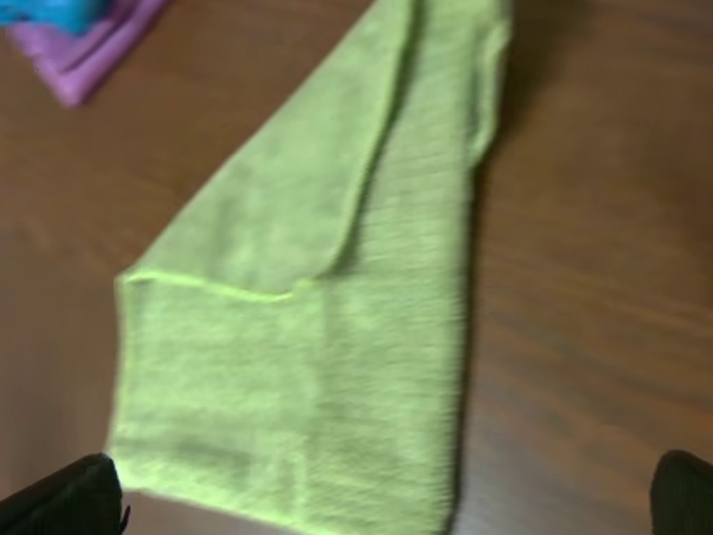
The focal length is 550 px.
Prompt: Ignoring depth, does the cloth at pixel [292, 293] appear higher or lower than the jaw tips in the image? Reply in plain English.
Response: The cloth at pixel [292, 293] is higher in the image.

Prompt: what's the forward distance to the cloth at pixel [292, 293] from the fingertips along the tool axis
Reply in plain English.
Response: Around 7.6 inches to go.

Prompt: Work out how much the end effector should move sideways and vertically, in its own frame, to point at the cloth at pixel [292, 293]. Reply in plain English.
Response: You'd move 1.9 inches to the left and 2.0 inches down.

